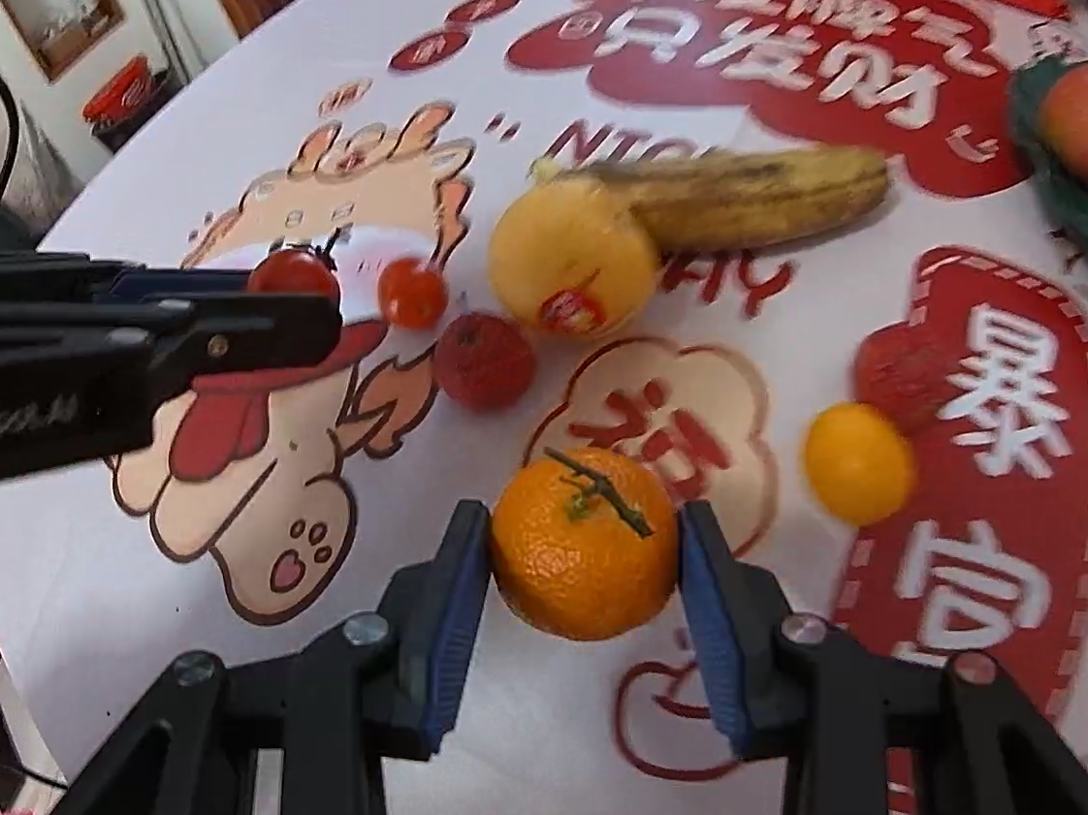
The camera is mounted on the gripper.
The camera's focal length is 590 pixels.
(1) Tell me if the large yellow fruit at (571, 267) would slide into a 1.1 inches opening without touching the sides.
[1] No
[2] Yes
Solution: 1
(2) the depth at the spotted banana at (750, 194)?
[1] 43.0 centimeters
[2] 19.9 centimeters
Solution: 2
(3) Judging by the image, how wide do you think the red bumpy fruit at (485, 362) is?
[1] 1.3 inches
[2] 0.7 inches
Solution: 1
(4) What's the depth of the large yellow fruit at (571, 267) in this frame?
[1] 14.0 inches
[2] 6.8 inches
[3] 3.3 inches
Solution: 2
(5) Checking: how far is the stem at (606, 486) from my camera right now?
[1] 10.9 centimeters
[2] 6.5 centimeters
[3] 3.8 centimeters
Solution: 1
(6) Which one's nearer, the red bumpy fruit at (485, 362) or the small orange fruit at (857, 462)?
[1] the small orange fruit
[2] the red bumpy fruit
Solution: 1
